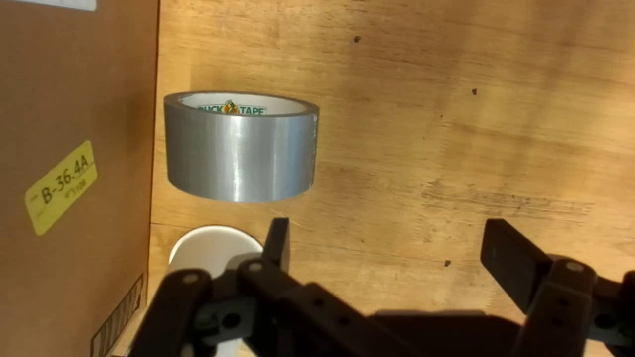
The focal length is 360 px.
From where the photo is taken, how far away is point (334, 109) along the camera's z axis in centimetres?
26.8

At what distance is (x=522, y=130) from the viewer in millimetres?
269

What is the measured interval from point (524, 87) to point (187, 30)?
240 millimetres

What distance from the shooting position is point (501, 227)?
145 mm

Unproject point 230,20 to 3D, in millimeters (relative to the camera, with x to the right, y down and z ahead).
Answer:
(-60, -110, 249)

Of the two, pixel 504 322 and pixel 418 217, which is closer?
pixel 504 322

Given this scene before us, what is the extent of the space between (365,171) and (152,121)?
166mm

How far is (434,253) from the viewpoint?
0.309 metres

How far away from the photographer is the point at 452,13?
0.797 feet

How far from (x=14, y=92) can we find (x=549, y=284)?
19.7 cm

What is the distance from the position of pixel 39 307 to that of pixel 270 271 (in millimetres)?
150

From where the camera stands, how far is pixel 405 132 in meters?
0.272

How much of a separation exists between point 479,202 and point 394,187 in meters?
0.070

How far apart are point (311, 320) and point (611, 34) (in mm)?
287

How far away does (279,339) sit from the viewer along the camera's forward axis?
97 mm

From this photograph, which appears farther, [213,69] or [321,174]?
[321,174]

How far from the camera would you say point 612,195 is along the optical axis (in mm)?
286

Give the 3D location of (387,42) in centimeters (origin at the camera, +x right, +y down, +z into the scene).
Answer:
(4.7, -9.5, 25.0)

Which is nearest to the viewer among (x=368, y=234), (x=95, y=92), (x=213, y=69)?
(x=95, y=92)

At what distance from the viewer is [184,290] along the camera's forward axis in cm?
10.2

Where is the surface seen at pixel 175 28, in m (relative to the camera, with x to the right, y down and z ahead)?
(-0.099, -0.106, 0.251)

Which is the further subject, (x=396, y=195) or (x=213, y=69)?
(x=396, y=195)

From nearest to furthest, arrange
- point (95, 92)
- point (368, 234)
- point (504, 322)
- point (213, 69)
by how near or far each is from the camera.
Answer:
point (504, 322) → point (95, 92) → point (213, 69) → point (368, 234)
